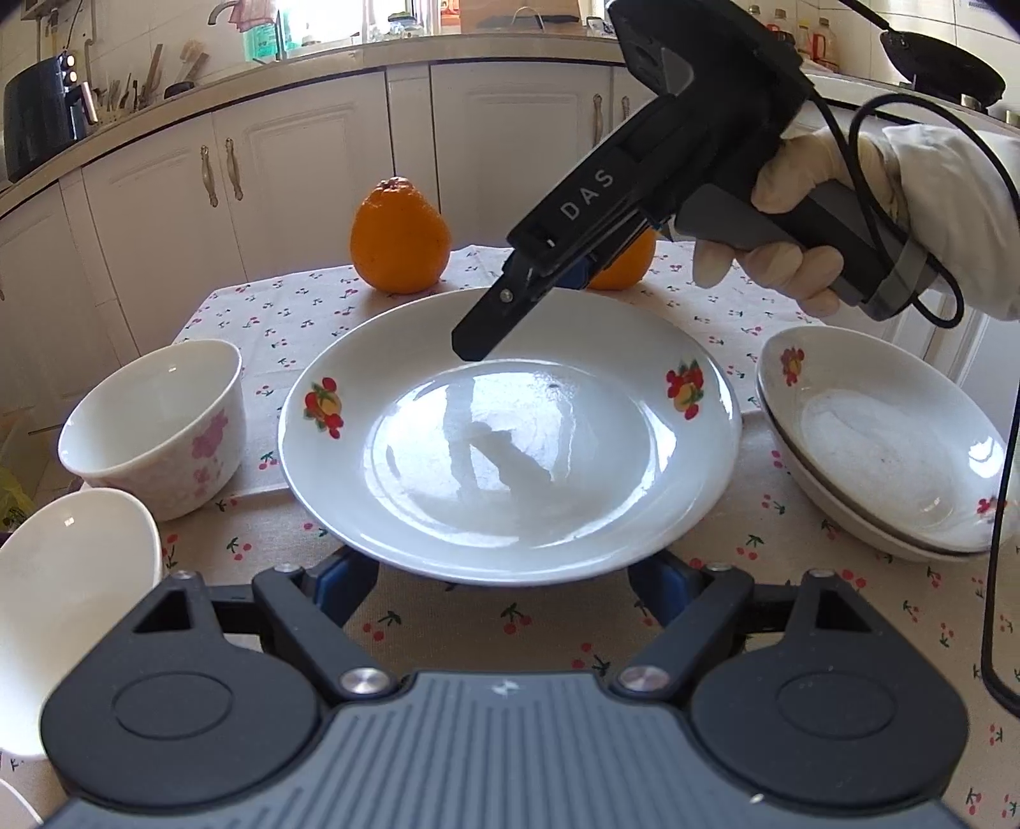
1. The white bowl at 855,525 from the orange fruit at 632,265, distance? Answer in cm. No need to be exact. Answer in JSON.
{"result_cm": 26}
